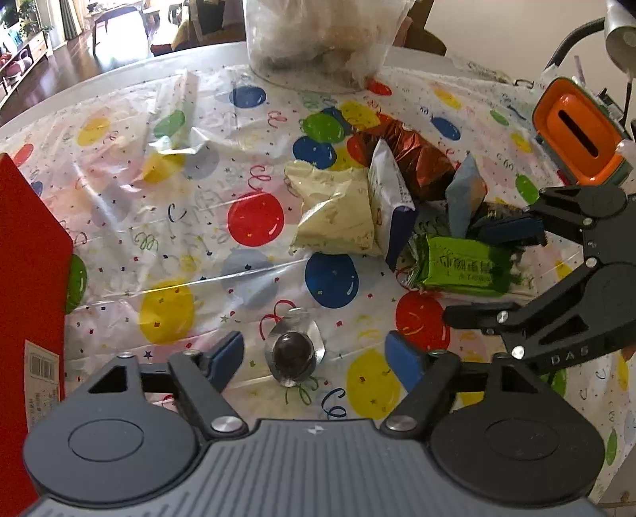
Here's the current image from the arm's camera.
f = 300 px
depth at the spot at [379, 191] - 7.2 in
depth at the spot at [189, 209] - 8.5 in
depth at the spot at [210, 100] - 11.3 in
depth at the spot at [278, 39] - 11.1 in
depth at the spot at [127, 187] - 8.6 in
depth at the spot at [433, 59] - 18.5 in
